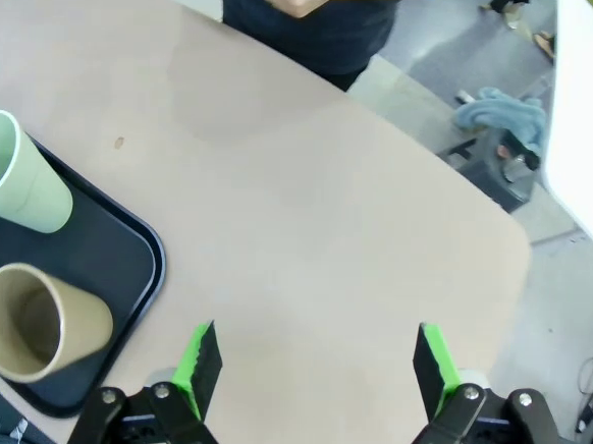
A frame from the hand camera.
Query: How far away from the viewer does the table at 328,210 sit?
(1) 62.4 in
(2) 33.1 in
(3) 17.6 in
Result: 3
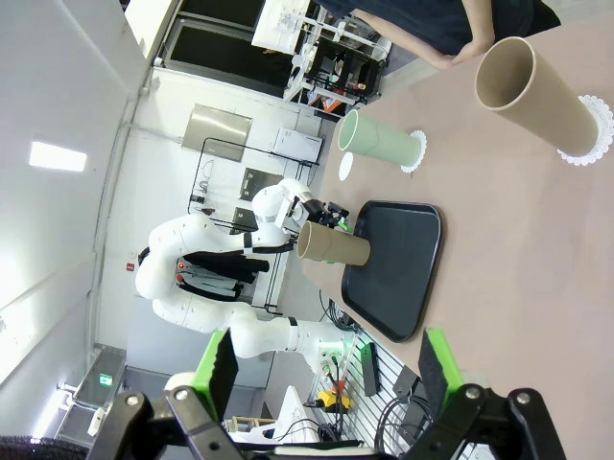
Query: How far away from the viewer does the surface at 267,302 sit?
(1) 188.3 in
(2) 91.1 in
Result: 1
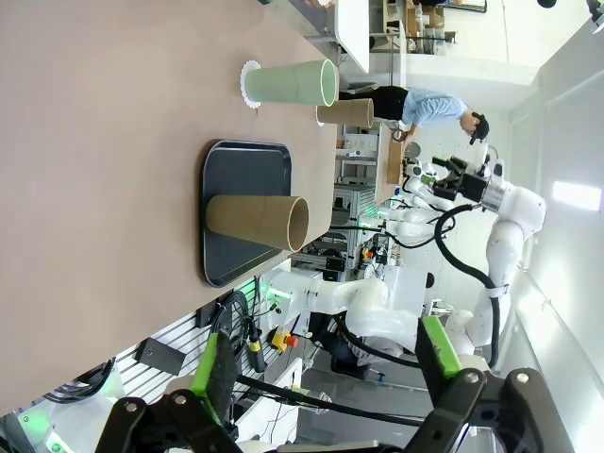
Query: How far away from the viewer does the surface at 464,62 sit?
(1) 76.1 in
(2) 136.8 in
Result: 2
